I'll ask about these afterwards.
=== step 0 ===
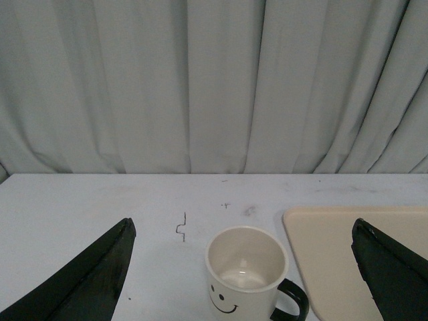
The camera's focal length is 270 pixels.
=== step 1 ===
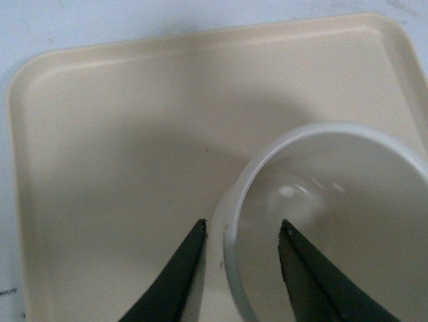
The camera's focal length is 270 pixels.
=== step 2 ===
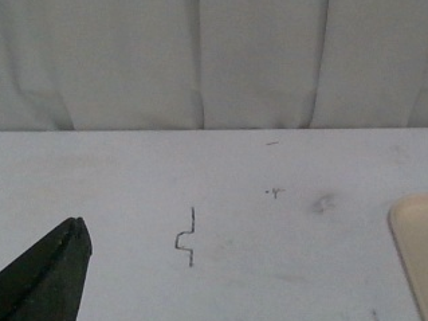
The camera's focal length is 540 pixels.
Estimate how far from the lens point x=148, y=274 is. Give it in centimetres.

~43.4 cm.

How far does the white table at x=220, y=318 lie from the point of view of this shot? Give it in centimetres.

~39.7 cm.

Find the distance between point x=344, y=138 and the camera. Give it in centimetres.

~58.0 cm.

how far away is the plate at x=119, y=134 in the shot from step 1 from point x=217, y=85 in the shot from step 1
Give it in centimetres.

~7.7 cm.

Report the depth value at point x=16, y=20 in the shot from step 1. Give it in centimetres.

~19.0 cm.

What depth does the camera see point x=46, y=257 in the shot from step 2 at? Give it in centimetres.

~8.9 cm.

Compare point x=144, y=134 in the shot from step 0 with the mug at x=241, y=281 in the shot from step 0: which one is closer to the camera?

The mug at x=241, y=281 in the shot from step 0.

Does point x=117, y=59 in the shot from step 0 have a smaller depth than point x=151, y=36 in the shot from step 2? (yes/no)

Yes.

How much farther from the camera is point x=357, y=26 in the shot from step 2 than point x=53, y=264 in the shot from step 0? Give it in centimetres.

10.4 cm.

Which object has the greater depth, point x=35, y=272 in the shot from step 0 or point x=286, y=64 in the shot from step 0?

Point x=286, y=64 in the shot from step 0.

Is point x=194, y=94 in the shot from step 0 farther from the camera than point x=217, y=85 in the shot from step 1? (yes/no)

Yes.

